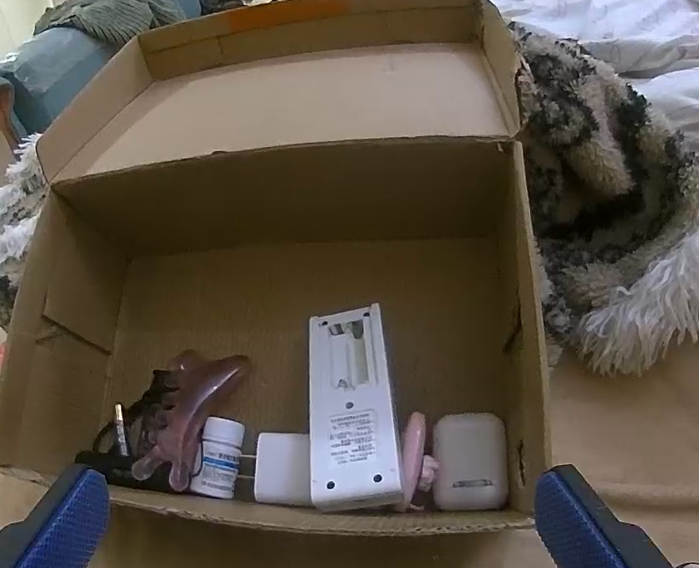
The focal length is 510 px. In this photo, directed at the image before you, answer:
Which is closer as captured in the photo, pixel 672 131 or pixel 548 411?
pixel 548 411

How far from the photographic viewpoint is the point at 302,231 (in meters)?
0.339

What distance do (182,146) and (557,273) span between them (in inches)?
10.22

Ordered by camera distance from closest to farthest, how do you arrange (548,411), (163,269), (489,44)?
(548,411) → (489,44) → (163,269)

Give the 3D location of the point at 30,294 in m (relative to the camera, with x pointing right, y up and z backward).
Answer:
(-0.191, -0.003, -0.264)

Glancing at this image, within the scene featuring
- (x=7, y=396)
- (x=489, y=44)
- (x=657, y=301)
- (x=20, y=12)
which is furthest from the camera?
(x=20, y=12)

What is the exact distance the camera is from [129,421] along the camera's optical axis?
1.038ft

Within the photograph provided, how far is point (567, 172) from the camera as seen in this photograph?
0.331 meters

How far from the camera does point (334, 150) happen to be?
0.850 ft

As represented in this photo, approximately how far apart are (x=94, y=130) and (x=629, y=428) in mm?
421

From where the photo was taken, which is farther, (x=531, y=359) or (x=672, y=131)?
(x=672, y=131)

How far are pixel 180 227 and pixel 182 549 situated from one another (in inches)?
8.26

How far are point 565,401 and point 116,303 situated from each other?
0.323 meters

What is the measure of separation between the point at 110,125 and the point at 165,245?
102 millimetres

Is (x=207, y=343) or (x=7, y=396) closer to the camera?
(x=7, y=396)

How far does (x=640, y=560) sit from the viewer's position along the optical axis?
0.066 meters

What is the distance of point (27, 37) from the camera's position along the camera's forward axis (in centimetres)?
272.3

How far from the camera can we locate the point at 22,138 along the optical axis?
1.765 ft

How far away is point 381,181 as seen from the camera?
0.282 m

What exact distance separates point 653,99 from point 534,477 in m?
0.289

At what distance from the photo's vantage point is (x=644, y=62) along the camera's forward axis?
0.374m

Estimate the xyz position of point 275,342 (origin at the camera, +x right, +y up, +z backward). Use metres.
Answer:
(-0.048, -0.038, -0.325)

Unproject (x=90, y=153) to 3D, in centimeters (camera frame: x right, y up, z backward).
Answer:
(-17.4, 9.2, -30.7)
